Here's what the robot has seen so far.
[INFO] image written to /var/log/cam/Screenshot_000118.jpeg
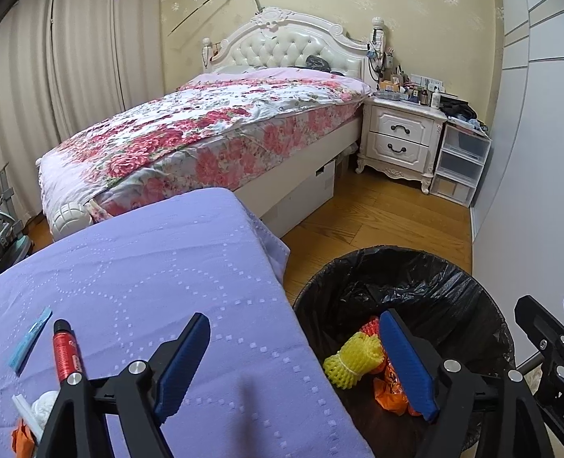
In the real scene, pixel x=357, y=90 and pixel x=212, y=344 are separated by 1.449 m, point to point.
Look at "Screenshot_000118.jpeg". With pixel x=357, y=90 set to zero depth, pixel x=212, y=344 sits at -1.060 m.
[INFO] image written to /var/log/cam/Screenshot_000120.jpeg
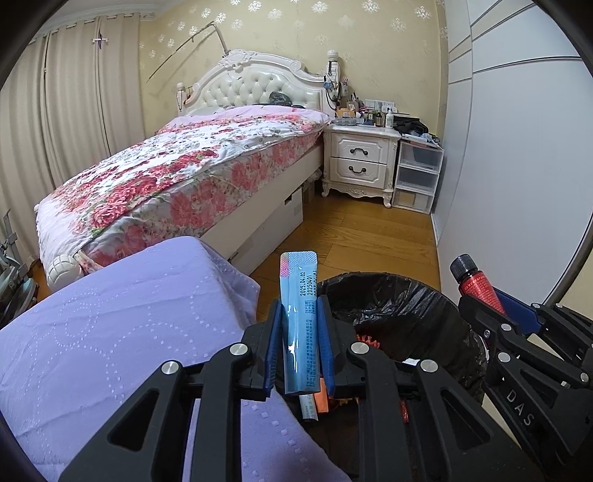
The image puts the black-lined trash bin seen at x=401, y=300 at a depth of 0.296 m.
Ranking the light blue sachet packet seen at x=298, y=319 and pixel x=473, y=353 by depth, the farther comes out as pixel x=473, y=353.
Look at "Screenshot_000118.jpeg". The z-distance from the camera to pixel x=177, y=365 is 0.074 m.
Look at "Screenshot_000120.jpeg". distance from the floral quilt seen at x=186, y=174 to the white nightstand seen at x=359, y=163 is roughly 1.218 m
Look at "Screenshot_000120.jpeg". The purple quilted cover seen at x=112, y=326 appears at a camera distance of 0.164 m.
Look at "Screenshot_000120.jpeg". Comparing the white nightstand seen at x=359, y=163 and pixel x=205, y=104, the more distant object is pixel x=205, y=104.
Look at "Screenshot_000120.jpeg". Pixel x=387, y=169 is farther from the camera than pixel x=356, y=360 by 1.345 m.
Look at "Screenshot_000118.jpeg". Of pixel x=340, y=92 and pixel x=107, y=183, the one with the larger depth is pixel x=340, y=92.
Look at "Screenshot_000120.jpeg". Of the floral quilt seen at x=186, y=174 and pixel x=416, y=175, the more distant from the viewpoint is pixel x=416, y=175.
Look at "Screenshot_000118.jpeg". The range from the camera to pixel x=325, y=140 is 1.160 m.
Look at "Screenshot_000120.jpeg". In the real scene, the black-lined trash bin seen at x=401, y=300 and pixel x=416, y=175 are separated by 1.435 m, point to point.
